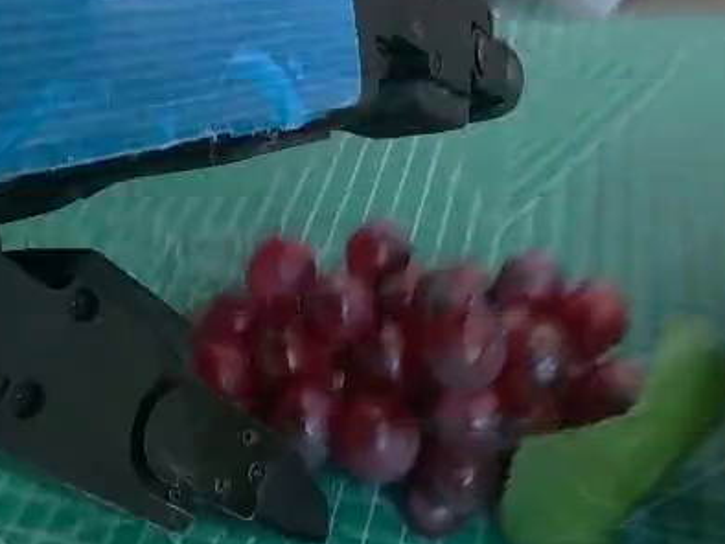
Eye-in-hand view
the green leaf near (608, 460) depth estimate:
14.6 cm
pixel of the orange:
not found
